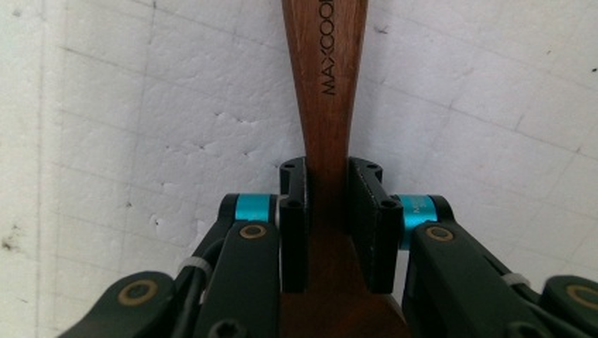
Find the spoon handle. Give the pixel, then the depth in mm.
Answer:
[326, 85], 76 mm

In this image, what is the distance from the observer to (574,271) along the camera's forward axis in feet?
0.399

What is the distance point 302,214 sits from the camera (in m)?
0.070

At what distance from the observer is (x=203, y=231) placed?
114 mm

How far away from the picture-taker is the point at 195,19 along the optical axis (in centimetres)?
8.8

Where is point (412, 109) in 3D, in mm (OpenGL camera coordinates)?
(36, 19, -98)

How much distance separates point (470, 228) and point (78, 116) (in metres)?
0.142

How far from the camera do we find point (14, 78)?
0.093 metres

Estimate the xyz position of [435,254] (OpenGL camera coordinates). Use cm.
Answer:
(2.8, -1.7, -6.2)

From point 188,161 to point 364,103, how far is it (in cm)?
6.1

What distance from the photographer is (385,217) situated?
0.228ft

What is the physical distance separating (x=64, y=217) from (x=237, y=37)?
0.091 meters

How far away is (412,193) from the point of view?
109mm

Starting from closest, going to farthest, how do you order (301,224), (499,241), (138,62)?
(301,224), (138,62), (499,241)

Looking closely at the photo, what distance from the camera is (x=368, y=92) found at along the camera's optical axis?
0.096 metres

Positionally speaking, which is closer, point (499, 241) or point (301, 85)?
point (301, 85)

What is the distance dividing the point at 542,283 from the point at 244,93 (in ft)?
0.453
